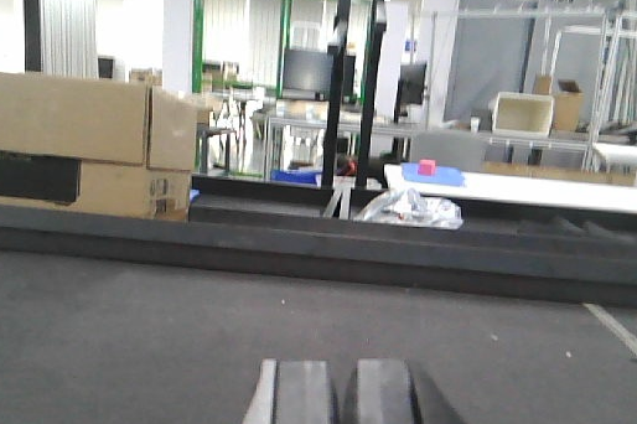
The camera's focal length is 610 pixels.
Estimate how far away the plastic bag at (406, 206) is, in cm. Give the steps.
Actual size ≈ 27.6 cm
Edges: (368, 203), (460, 211)
Size in pixels = √((460 − 368)² + (211 − 203)²) = 92 px
Distance = focal length × actual size / size in pixels = 610 × 27.6 / 92 = 183.0 cm
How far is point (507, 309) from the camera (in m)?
1.007
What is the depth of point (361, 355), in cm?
79.4
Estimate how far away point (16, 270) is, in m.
0.969
